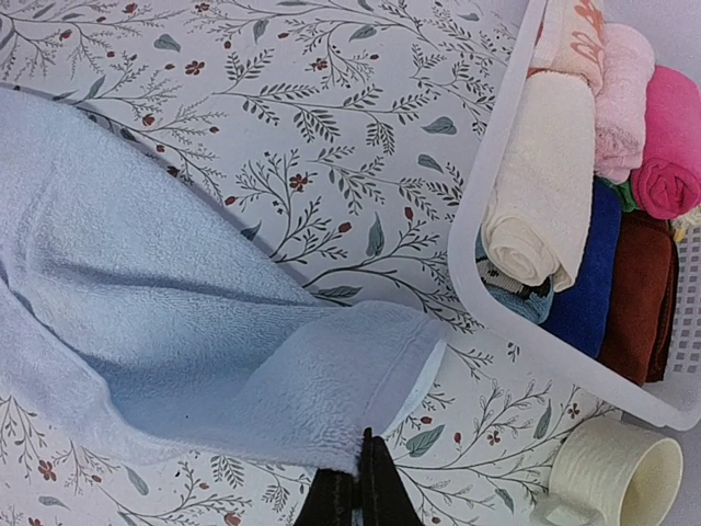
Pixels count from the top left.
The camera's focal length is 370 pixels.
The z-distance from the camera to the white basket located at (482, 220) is 18.2 cm.
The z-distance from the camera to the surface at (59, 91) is 24.3 cm.
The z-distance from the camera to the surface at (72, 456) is 19.7 cm.
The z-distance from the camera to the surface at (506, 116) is 18.8 cm.
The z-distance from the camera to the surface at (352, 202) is 27.0 cm.
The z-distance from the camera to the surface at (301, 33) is 29.3 cm.
